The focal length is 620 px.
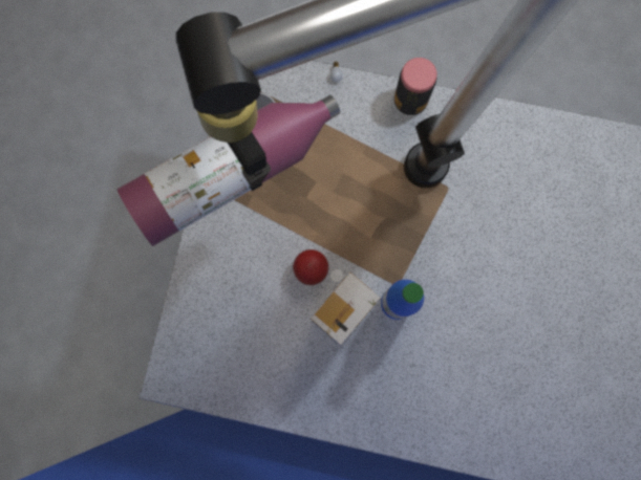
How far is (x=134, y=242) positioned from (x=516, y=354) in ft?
3.72

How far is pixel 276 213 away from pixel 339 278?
0.565 feet

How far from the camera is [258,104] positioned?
3.790 ft

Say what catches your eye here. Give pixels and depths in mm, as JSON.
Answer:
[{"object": "box", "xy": [344, 308], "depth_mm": 969}, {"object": "jar", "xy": [414, 86], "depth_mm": 1086}, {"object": "bottle", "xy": [219, 171], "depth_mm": 786}]

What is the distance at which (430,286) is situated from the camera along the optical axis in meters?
1.15

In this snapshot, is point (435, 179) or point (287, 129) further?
point (435, 179)

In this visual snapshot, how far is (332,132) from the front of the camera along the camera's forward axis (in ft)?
3.93

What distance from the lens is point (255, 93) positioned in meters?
0.57

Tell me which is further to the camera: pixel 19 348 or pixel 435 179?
pixel 19 348

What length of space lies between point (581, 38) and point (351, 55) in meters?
0.70

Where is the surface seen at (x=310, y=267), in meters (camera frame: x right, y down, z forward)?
(-0.019, 0.049, 1.093)

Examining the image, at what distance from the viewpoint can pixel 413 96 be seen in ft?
3.64

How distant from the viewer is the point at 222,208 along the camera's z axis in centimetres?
117.7

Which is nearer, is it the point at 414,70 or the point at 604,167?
the point at 414,70

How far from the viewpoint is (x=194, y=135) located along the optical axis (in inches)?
72.52

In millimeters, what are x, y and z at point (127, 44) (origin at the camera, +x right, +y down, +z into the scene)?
(-593, -601, 1895)

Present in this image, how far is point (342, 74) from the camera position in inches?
47.27

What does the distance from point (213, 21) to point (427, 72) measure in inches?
24.44
